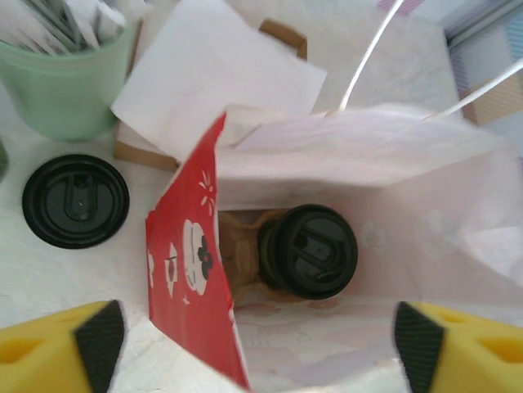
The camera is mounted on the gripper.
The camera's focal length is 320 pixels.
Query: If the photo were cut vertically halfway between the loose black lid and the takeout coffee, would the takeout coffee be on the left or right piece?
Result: Right
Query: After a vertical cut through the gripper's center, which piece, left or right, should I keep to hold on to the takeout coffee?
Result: Right
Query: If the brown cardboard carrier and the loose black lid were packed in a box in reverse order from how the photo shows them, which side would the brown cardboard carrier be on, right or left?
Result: Left
